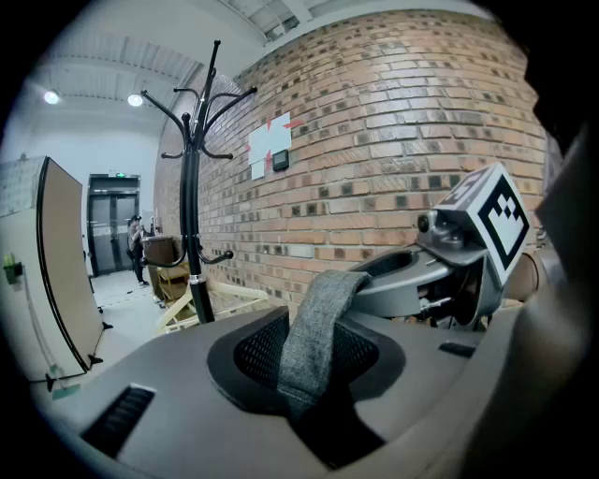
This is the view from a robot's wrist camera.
> Is pixel (211,314) farther from the camera than pixel (206,227), or is it the other way around?
pixel (206,227)
> Looking at this photo, is pixel (407,278) farther from the camera than pixel (316,243)? Answer yes or no.
no
> Find the depth of pixel (232,214). Measure in mm. A rough figure will do.
838 millimetres
> Estimate the camera's range to pixel (410,175). Measure in mm. A rough figure will do.
364 millimetres
> Tell me how far it is between pixel (407,278) and pixel (232,214). Measure in mm. A rough figure will do.
928 millimetres
